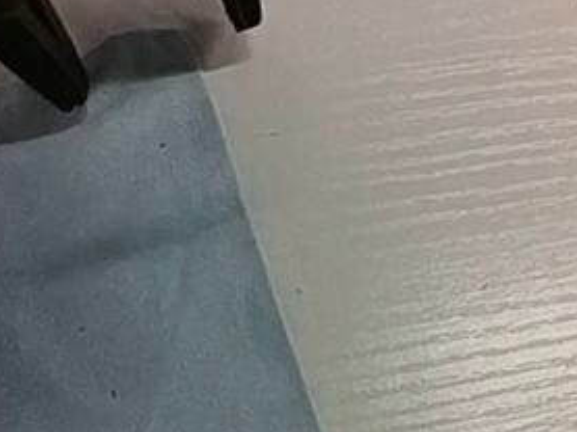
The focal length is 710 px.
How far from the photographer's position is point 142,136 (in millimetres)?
151

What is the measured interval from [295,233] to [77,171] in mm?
50

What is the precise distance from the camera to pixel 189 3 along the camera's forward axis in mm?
164

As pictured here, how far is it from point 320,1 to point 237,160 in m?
0.046

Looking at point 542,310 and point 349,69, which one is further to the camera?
point 349,69

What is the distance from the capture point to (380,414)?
0.127 meters

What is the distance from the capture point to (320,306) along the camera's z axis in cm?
13.5

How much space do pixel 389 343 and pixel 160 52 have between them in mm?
83

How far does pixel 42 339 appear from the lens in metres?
0.136

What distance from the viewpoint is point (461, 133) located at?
0.483 feet

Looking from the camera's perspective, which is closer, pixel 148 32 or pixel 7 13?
pixel 7 13

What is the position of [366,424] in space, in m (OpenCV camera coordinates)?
(0.014, 0.038, 0.126)

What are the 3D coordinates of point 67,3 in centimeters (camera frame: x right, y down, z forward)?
(-5.5, -5.4, 16.7)

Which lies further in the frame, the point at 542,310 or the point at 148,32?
the point at 148,32

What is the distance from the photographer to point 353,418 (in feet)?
0.415

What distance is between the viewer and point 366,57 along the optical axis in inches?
6.12

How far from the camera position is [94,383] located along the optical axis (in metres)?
0.132

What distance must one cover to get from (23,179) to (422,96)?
89 millimetres

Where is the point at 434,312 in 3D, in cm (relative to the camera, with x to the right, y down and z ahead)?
(2.8, 1.8, 13.3)

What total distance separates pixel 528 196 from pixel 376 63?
0.145 feet
